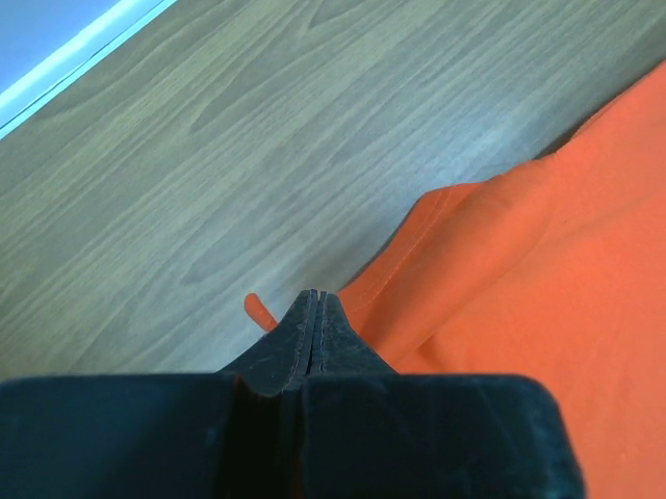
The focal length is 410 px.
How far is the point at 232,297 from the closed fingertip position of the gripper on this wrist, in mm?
109

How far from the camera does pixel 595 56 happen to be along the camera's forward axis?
252 millimetres

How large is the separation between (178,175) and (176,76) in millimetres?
61

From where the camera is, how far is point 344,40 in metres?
0.250

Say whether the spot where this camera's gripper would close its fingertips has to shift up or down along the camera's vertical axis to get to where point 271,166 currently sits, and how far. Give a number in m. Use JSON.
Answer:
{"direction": "up", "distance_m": 0.070}

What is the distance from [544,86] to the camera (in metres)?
0.250

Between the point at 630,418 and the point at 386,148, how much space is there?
219 millimetres

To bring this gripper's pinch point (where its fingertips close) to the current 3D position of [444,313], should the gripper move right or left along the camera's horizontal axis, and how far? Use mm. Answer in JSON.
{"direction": "right", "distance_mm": 68}

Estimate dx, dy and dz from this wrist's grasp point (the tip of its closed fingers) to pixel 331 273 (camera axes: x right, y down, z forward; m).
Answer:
(0.003, -0.005, 0.094)

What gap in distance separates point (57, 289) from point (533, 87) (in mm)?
315

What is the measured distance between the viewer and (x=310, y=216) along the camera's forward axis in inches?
9.64

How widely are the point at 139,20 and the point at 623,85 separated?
0.996 feet

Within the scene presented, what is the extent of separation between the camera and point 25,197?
9.57 inches

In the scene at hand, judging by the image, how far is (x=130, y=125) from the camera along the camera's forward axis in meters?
0.246

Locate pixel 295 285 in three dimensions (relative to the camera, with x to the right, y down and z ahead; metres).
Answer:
(-0.024, 0.018, 0.243)

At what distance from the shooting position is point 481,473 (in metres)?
0.029

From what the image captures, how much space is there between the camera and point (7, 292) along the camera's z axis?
9.47 inches

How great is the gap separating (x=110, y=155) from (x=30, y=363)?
13.3 centimetres

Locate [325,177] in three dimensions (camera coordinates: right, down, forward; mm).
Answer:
(-7, -47, 246)

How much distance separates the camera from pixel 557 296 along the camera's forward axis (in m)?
0.240

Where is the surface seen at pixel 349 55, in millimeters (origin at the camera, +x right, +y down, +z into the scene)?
(8, -123, 250)

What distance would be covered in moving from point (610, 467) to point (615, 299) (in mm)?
99
